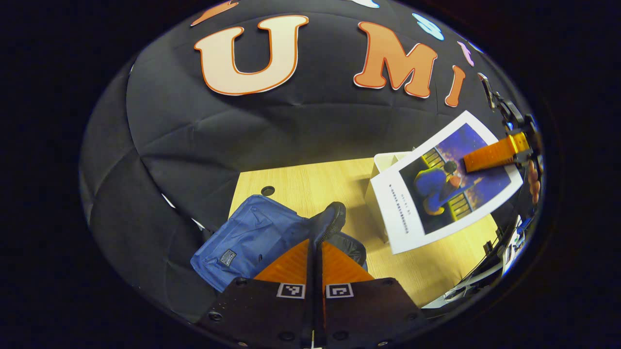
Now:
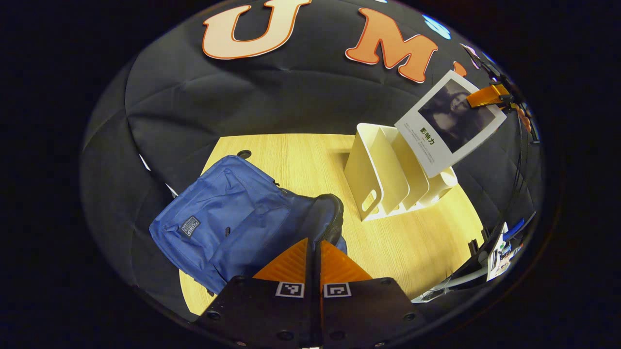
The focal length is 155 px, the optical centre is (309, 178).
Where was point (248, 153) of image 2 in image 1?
[271, 189]
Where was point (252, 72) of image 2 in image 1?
[264, 108]
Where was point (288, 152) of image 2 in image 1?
[310, 184]
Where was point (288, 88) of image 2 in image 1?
[302, 123]
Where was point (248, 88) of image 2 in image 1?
[262, 126]
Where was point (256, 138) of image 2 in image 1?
[276, 172]
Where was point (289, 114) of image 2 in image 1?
[306, 147]
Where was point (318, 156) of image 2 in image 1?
[339, 186]
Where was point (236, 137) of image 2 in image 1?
[257, 172]
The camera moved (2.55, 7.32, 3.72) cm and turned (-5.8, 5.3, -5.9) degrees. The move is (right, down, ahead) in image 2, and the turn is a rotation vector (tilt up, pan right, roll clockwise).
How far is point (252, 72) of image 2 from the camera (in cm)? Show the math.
Same point in image 1: (264, 108)
Lens distortion: too large to triangulate
Depth by eye: about 35.1 cm
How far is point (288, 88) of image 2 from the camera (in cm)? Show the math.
Same point in image 1: (302, 123)
Lens distortion: too large to triangulate
Depth by eye: about 43.2 cm
